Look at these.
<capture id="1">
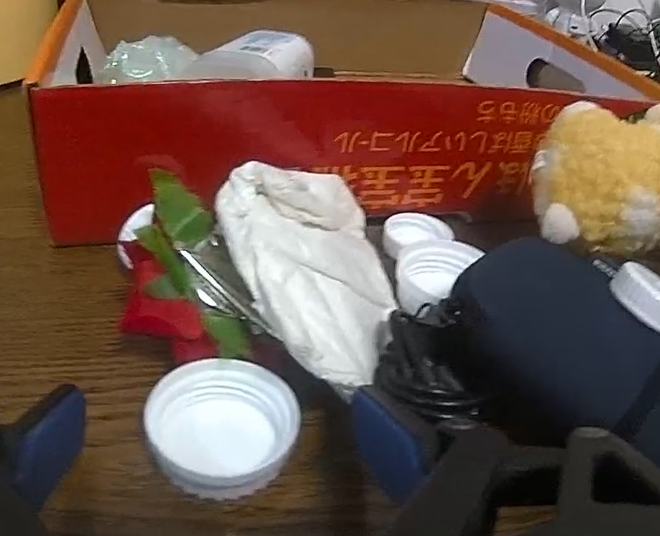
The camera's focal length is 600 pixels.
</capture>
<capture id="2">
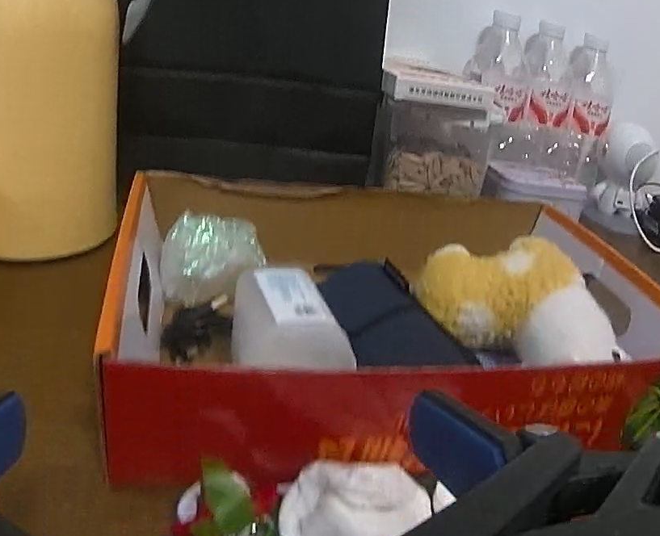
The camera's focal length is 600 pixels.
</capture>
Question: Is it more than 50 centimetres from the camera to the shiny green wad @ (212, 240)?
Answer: no

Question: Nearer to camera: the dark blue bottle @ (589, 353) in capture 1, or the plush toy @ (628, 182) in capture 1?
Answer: the dark blue bottle

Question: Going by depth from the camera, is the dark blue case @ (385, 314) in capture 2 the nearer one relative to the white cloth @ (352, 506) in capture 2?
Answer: no

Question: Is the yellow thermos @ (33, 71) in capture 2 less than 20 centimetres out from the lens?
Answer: no

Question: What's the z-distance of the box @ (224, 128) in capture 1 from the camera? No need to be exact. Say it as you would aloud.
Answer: twenty-two centimetres

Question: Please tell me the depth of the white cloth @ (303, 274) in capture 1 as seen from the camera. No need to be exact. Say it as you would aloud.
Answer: seventeen centimetres

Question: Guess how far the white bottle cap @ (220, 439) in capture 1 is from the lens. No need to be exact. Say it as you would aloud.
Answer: fifteen centimetres

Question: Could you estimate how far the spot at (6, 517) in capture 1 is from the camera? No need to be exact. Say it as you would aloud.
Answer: seven centimetres

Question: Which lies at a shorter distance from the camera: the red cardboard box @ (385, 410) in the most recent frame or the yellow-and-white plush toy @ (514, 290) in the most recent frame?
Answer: the red cardboard box

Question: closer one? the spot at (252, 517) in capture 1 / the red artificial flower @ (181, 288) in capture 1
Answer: the spot at (252, 517) in capture 1

